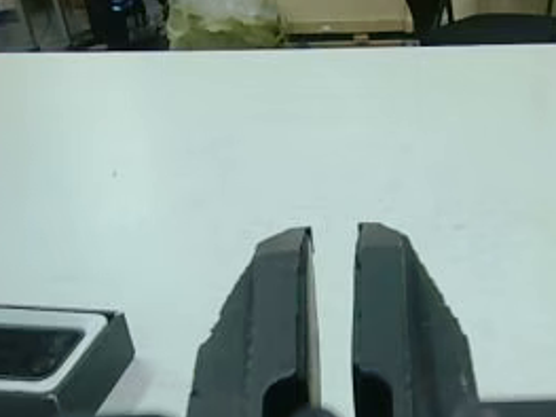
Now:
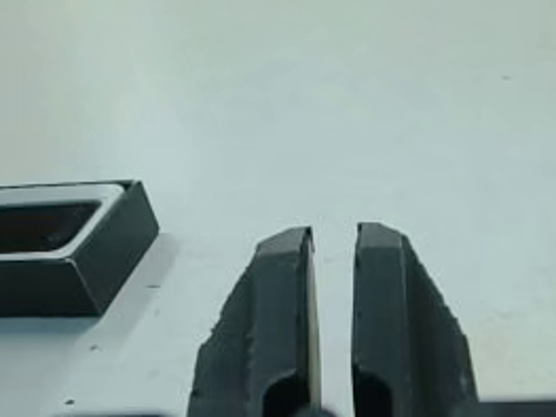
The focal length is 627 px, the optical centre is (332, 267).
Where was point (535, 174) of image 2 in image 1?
[478, 335]
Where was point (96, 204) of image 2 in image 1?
[79, 333]
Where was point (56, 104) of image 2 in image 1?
[44, 202]
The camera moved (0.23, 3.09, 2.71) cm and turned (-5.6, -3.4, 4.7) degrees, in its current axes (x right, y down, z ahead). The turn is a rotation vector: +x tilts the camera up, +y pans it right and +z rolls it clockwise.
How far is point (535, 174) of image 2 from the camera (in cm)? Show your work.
Same point in image 1: (478, 335)
Lens distortion: small
Corrected for the turn = (478, 335) rotated by (5.6, 3.4, -4.7) degrees = (520, 260)
Shift in y = 260 - 174 = 86 px
Pixels from centre = 260 - 267 = -7 px
Depth = (focal length × move down - pixels from centre × move ahead) / shift = (627 × 3.09 - (-7) × 2.71) / 86 = (1937.43 - (-18.97)) / 86 = 1956.4 / 86 = 22.7 cm
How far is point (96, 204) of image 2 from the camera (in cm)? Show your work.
Same point in image 1: (79, 333)
Lens distortion: small
Corrected for the turn = (79, 333) rotated by (5.6, 3.4, -4.7) degrees = (126, 289)
Shift in y = 289 - 204 = 85 px
Pixels from centre = 289 - 267 = 22 px
Depth = (focal length × move down - pixels from centre × move ahead) / shift = (627 × 3.09 - 22 × 2.71) / 85 = (1937.43 - 59.62) / 85 = 1877.81 / 85 = 22.1 cm
